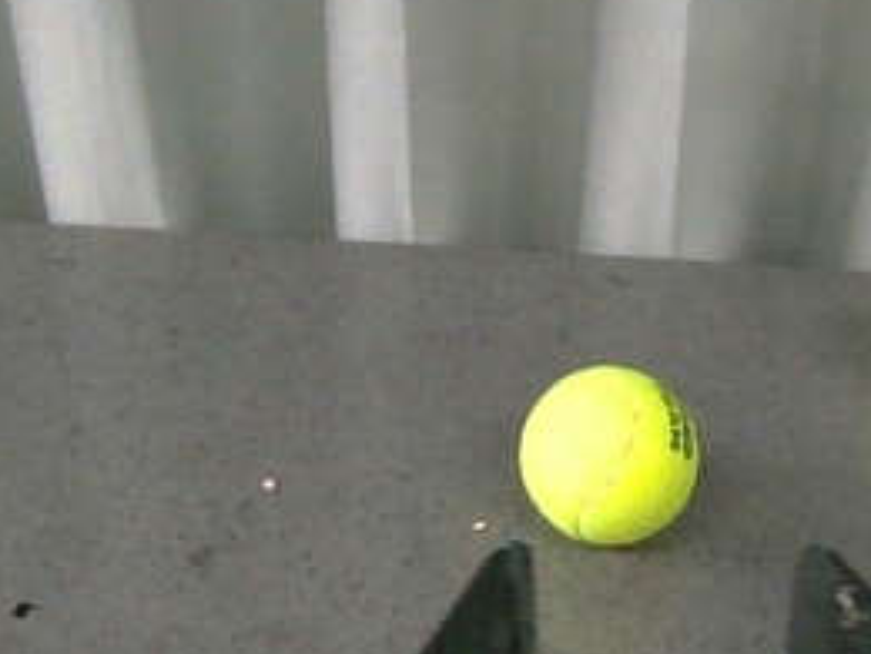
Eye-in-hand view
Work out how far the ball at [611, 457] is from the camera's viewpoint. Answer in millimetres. 476 millimetres
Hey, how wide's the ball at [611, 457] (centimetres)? 6.5 centimetres
